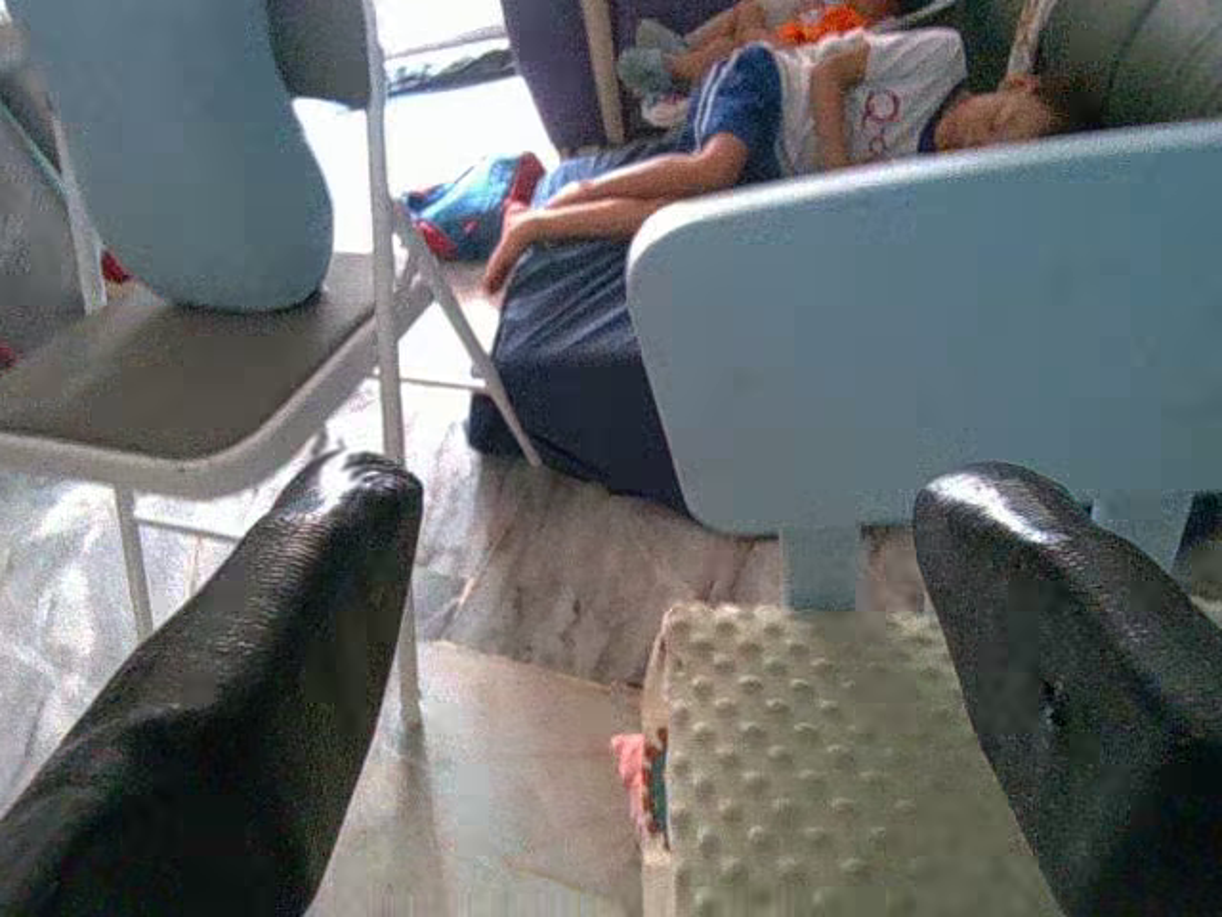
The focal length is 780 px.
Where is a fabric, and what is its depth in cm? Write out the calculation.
Pixel: (736, 100)
Opposite edges: (690, 113), (779, 113)
Apparent size = 779 - 690 = 89 px
Real size: about 12.5 cm
Depth = focal length * real size / apparent size = 780 * 12.5 / 89 = 109.6 cm
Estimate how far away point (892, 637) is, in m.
0.431
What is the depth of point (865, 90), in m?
1.049
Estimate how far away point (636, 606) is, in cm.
93.8
